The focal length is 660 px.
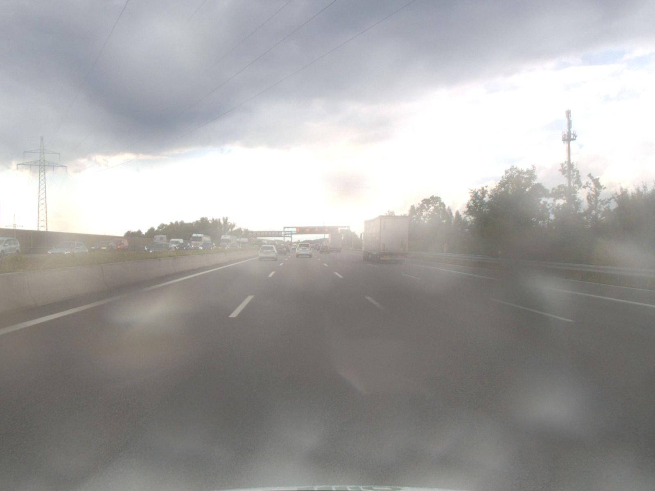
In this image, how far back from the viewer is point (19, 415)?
19.0 feet

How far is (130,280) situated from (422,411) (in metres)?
19.9

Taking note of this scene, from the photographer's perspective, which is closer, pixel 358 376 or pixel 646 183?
pixel 358 376

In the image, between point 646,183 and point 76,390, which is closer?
point 76,390

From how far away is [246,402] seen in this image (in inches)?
253

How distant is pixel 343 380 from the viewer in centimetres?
752

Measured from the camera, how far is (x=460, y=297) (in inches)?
784

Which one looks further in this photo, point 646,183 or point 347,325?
point 646,183

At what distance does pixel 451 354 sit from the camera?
943 centimetres

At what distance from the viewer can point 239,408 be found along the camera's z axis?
20.3 feet

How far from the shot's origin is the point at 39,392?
6766 millimetres

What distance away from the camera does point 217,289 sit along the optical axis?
22.2m

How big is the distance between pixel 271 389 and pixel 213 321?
629 centimetres

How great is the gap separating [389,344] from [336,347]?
97 centimetres

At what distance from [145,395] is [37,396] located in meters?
1.09

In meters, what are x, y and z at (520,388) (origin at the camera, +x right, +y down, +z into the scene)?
(2.08, 1.48, 7.21)

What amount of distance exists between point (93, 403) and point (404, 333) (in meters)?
6.34

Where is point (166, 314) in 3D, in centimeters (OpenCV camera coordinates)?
(-350, 143, 1431)

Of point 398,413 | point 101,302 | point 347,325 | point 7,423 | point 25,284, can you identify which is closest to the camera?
point 7,423

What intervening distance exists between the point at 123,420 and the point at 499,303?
14.0 metres

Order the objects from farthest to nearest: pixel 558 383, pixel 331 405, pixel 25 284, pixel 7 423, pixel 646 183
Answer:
pixel 646 183 > pixel 25 284 > pixel 558 383 > pixel 331 405 > pixel 7 423

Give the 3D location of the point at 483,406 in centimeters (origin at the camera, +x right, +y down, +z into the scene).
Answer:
(149, 147, 635)

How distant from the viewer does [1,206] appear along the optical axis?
143 feet
